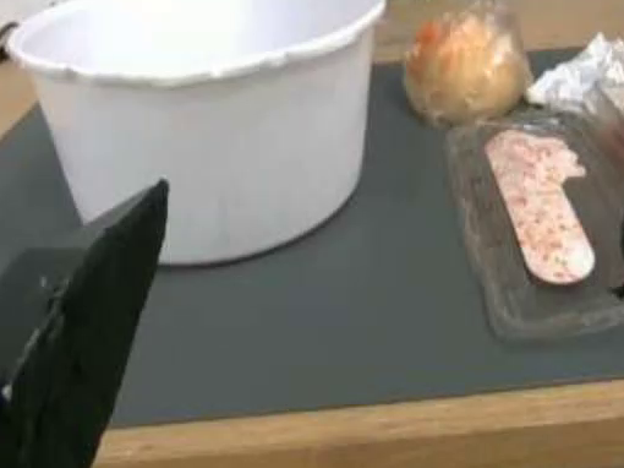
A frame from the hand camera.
Okay, the spot at (581, 125) versus the spot at (340, 420): which one's closer to the camera?
The spot at (340, 420).
For the spot at (349, 224) and the spot at (142, 217), whose distance to the camera is larger?
The spot at (349, 224).
Check: the spot at (547, 303) nearer than 57 cm to camera?
Yes.
